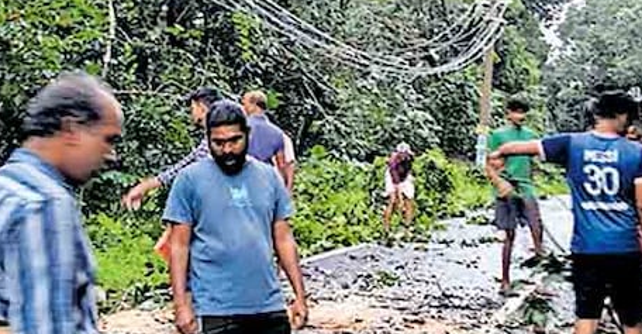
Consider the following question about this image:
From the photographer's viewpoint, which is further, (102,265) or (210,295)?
(102,265)

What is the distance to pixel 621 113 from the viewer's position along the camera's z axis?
7328mm

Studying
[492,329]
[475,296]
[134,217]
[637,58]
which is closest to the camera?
[492,329]

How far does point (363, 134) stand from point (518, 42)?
15261 millimetres

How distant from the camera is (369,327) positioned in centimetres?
1035

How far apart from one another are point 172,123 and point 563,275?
678 cm

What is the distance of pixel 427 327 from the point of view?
34.2 ft

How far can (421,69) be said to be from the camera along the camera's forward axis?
104 feet

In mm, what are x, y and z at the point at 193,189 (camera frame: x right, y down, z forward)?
(-586, 105, 5482)

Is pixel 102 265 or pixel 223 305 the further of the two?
pixel 102 265

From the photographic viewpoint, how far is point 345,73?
1053 inches

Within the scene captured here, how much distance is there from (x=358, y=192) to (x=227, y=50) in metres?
4.68

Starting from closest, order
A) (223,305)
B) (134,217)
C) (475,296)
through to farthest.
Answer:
(223,305), (475,296), (134,217)

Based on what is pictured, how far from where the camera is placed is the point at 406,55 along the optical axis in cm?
3255

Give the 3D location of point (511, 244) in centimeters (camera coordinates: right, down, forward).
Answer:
(193, 78, 1200)

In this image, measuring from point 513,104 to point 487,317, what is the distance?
2.12 m

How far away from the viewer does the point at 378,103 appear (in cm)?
2880

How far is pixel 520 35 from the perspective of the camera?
43.6 m

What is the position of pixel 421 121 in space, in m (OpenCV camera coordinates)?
(2.71, -1.21, 32.16)

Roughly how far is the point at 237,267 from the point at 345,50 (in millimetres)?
21596

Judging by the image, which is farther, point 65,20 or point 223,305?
point 65,20

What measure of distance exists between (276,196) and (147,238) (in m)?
10.6

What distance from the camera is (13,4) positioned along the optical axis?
12.1 meters
